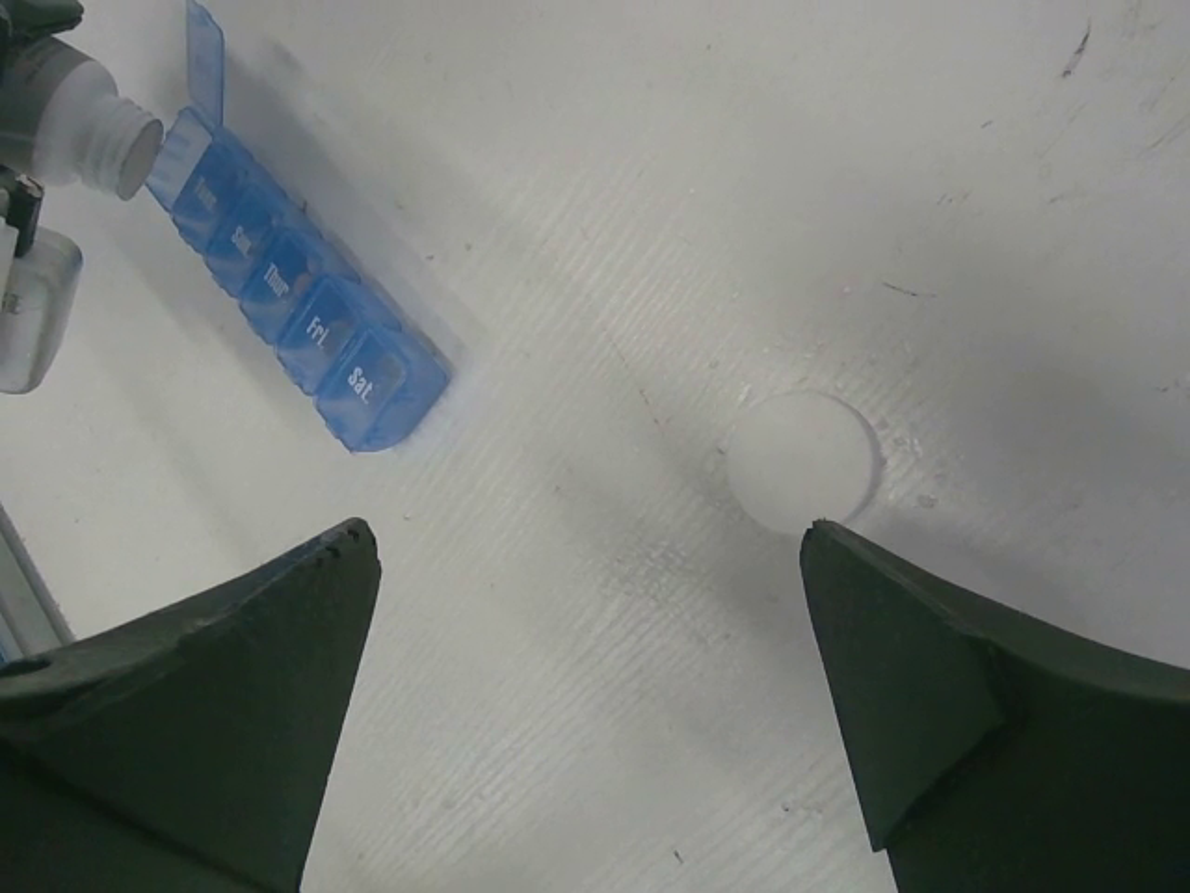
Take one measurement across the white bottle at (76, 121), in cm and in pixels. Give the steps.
True span ≈ 4.6 cm
Edge pixels: (50, 183), (101, 65)
Apparent span = √((101 − 50)² + (183 − 65)²) = 129 px
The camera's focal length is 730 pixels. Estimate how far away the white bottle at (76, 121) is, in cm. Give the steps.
Depth = focal length × true span / apparent span = 730 × 4.6 / 129 = 26.0 cm
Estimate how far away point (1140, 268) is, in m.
0.169
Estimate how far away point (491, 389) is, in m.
0.246
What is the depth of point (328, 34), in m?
0.285
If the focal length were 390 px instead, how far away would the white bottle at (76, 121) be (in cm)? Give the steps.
Depth = focal length × true span / apparent span = 390 × 4.6 / 129 = 13.9 cm
